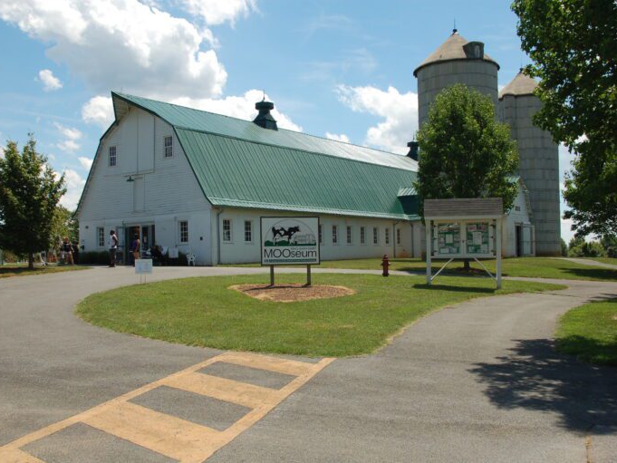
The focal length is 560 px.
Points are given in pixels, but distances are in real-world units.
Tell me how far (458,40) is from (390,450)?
1891 inches

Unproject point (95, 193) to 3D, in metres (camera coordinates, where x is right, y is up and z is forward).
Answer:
(-14.15, 2.53, 37.00)

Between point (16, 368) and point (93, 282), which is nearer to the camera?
point (16, 368)

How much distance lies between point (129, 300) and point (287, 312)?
4.22 meters

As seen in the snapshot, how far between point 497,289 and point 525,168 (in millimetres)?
34093

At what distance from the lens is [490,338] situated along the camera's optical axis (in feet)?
34.7

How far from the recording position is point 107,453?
509cm

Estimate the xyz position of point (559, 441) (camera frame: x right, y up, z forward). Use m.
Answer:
(2.36, -1.98, 5.35)

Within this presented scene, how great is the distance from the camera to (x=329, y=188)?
40.4 metres

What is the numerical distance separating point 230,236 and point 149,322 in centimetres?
2110

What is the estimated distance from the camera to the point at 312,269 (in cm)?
2675

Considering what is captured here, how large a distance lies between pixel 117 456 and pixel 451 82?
45.5 meters

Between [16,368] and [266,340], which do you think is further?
[266,340]

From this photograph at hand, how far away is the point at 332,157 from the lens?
143 ft

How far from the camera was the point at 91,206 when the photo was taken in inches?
1458

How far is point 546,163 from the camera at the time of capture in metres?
50.5

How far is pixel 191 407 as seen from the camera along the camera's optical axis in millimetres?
6363

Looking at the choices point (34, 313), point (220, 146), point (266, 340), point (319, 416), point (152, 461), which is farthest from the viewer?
point (220, 146)

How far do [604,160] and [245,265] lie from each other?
857 inches

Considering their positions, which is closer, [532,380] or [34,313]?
[532,380]

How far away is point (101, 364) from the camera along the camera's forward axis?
8238 mm

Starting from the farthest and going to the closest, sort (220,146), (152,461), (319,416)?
(220,146) > (319,416) > (152,461)

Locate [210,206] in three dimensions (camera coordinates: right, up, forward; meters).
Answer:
(-5.38, 1.39, 30.75)
